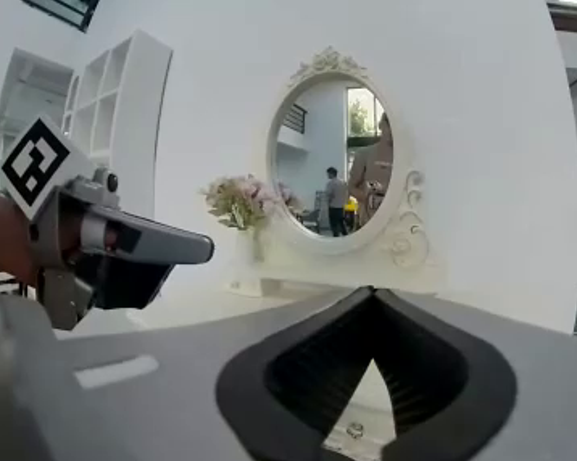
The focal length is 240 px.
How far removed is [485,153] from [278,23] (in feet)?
3.24

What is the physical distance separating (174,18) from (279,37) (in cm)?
92.1

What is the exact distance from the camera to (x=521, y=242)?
21.09 inches

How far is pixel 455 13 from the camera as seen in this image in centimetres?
49.0

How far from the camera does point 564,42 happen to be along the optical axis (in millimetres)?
854

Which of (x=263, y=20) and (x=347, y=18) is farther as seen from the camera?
(x=263, y=20)

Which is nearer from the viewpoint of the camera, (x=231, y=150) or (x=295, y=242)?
(x=295, y=242)

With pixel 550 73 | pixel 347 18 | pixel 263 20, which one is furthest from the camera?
pixel 263 20

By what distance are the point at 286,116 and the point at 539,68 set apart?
0.96 metres

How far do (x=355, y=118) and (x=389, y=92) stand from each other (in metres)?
0.15

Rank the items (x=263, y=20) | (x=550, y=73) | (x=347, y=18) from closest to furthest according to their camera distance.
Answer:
(x=550, y=73), (x=347, y=18), (x=263, y=20)

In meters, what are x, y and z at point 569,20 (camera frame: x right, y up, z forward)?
(2.857, 2.182, 0.780)

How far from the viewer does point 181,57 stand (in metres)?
1.16

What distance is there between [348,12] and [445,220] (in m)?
0.85

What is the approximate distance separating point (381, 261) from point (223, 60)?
1.10 m

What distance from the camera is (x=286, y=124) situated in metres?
0.90

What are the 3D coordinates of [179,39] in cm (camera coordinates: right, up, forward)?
(-70.8, 101.7, 116.6)

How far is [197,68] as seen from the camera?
109.8cm

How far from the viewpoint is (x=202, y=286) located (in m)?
1.15

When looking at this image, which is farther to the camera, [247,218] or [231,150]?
[231,150]

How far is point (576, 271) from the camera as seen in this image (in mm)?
453

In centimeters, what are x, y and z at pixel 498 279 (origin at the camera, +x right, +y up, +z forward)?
(63.1, -19.4, 58.7)

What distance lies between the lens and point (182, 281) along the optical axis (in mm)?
1213
